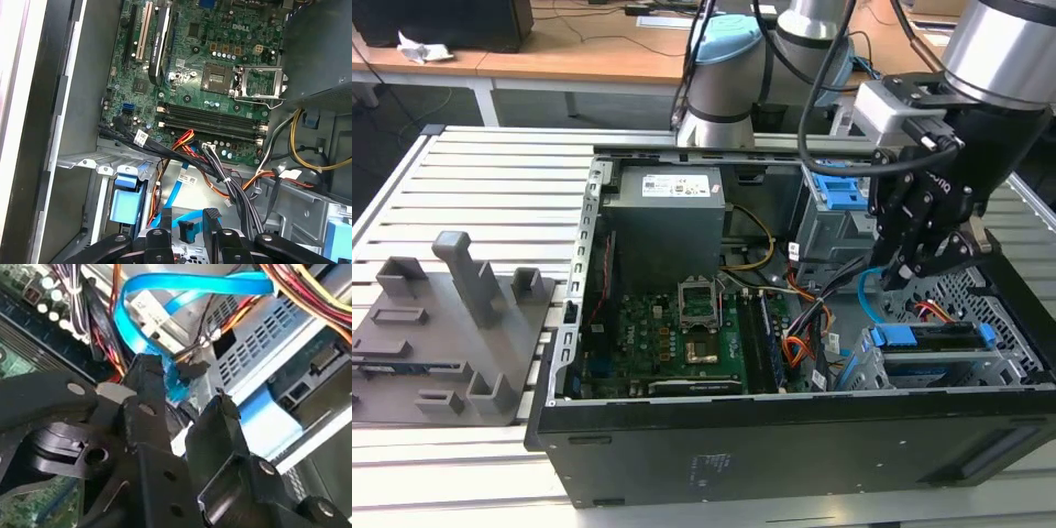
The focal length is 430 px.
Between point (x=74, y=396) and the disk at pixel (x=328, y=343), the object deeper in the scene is the disk at pixel (x=328, y=343).
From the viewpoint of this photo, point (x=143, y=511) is 7.7 centimetres away.
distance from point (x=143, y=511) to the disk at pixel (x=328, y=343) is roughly 13.2 centimetres
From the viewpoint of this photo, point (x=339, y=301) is 16.8 centimetres away.
